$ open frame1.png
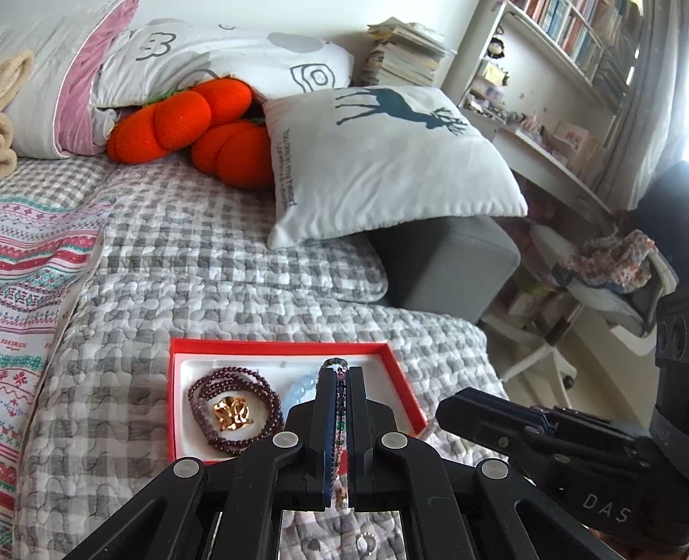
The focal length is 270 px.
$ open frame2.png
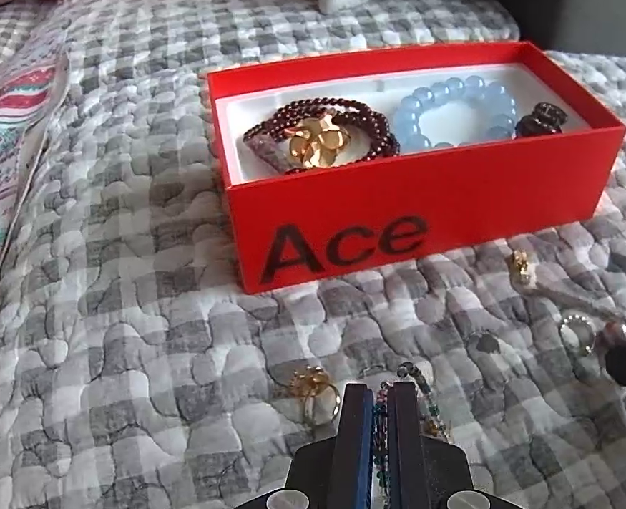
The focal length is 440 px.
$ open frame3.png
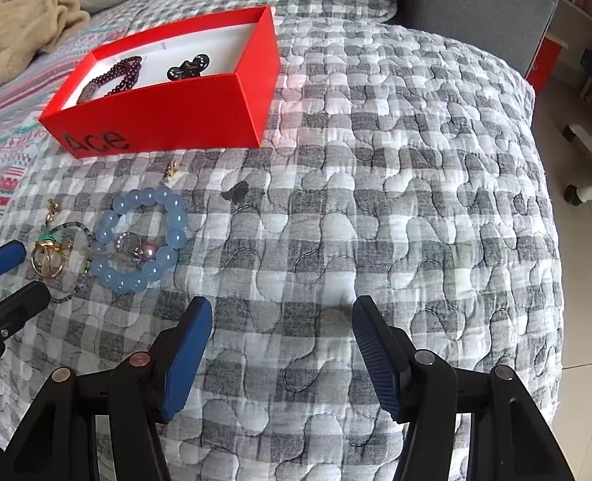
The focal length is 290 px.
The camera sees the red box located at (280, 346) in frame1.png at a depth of 24 centimeters.
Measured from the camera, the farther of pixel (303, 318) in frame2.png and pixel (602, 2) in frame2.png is pixel (602, 2) in frame2.png.
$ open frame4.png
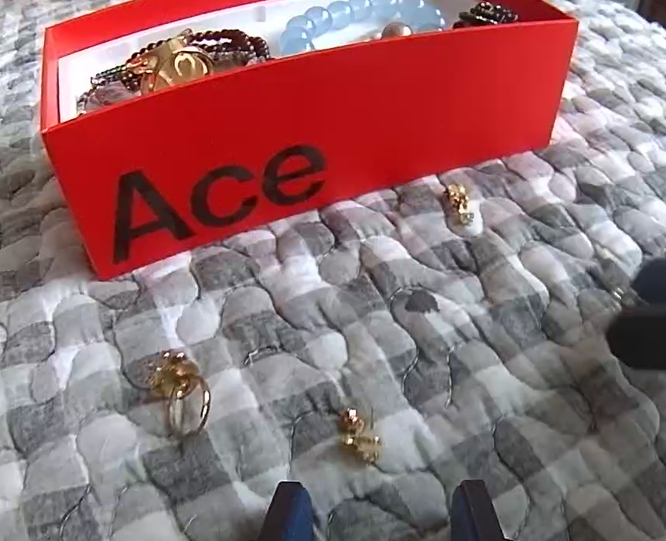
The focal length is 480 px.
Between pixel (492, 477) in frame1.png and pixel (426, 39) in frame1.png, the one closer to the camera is pixel (492, 477) in frame1.png.
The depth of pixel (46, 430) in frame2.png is 18 centimeters.
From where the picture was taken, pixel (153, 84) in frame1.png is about 53 centimeters away.
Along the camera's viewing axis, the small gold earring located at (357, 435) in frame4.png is 13 centimeters out.
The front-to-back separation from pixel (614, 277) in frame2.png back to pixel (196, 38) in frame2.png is 22 centimeters.
